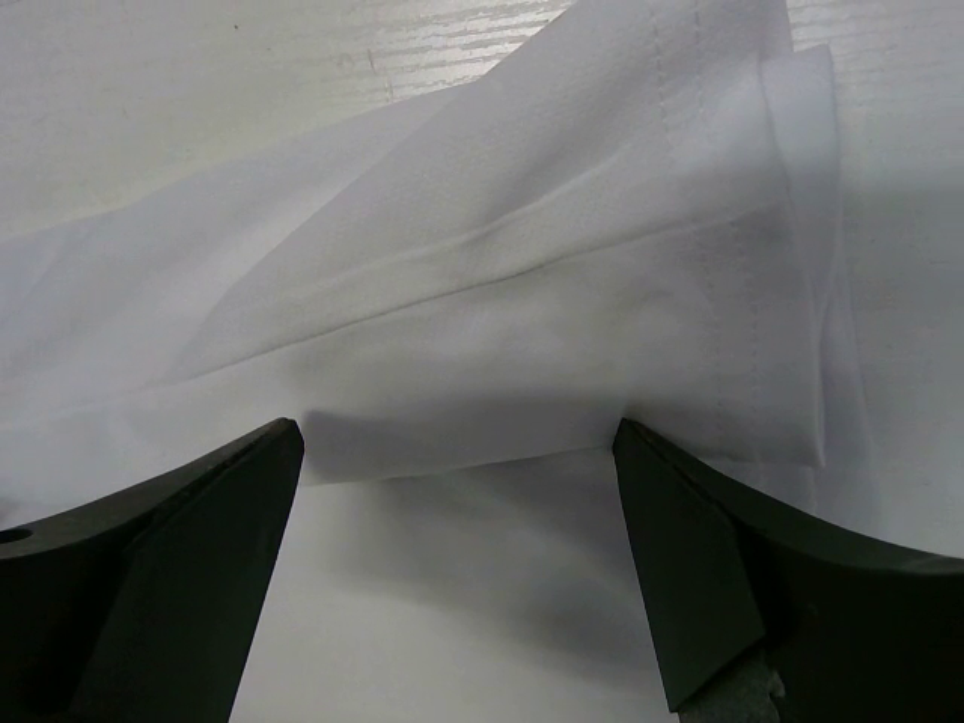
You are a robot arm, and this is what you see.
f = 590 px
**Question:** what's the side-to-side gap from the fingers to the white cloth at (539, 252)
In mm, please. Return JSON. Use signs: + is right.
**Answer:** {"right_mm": 20}

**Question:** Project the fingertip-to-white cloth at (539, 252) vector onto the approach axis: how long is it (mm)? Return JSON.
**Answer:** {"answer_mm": 29}

